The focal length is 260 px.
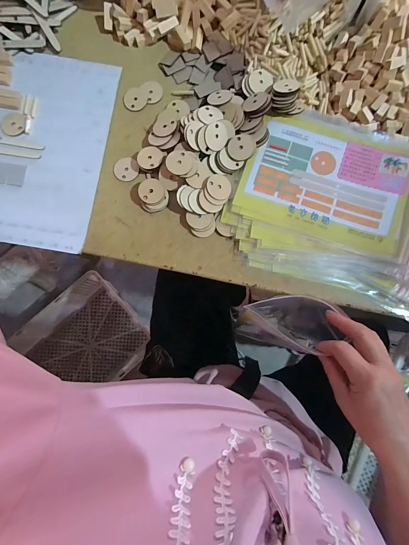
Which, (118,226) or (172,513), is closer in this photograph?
(172,513)

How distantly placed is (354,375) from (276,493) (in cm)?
13.4

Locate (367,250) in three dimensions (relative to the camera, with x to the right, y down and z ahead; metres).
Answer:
(0.208, -0.029, 0.337)

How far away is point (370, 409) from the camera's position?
26.4 cm

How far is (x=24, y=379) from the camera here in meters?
0.20

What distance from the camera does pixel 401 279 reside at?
33.0 cm

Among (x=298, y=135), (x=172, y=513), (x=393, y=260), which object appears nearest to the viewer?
(x=172, y=513)

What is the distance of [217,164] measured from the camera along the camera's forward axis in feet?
1.17

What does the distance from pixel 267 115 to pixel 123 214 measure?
0.24 meters

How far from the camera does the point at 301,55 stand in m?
0.38

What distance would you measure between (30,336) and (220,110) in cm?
93.1

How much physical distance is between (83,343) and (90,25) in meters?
0.98

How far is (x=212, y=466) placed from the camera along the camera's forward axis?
24.7 centimetres

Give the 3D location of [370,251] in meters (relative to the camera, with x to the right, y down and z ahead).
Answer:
(0.210, -0.026, 0.336)

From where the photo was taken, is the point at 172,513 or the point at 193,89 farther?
the point at 193,89

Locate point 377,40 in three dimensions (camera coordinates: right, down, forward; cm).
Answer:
(23.3, -31.2, 35.6)

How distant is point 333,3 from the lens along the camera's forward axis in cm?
36.8

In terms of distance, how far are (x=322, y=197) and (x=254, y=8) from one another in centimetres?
29.6

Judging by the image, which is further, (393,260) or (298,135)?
(298,135)

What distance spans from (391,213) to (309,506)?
1.089 feet

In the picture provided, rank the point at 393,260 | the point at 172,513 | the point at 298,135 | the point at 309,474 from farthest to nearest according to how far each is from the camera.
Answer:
the point at 298,135 → the point at 393,260 → the point at 309,474 → the point at 172,513

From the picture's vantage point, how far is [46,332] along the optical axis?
967 mm

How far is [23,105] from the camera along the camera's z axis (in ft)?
1.23
